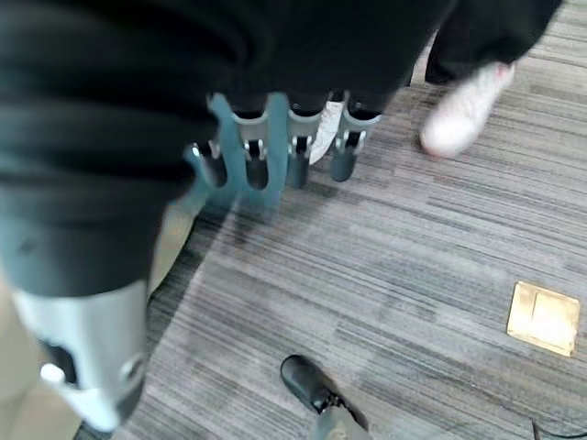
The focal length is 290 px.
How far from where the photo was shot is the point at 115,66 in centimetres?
5.0

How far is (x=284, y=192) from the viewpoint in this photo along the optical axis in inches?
26.97

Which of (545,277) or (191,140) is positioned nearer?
(191,140)

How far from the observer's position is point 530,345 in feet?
1.676

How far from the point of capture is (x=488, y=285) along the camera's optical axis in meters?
0.547

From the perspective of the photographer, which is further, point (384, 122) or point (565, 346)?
point (384, 122)

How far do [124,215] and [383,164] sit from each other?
0.672 meters

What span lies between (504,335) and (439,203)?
10.70 inches

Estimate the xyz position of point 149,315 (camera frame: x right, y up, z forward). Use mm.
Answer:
(-293, -184, 651)

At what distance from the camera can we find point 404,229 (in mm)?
602

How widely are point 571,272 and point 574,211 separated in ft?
0.404

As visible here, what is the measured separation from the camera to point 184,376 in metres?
0.600

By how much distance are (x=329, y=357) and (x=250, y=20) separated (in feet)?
1.918

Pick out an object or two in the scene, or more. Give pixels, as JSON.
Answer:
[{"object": "brass floor plate", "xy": [543, 318]}]

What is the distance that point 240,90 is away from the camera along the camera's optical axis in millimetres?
82

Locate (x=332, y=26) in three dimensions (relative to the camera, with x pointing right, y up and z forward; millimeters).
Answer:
(12, 46, 64)

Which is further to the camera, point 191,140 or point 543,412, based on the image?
point 543,412

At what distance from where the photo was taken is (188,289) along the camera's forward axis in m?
0.652
